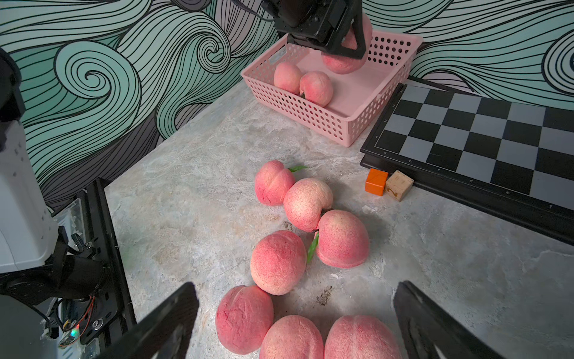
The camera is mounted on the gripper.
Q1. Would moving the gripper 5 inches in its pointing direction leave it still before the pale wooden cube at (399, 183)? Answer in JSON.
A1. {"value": true}

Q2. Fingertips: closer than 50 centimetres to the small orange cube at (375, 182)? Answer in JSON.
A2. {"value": true}

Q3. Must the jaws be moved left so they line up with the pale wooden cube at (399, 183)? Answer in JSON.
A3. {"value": false}

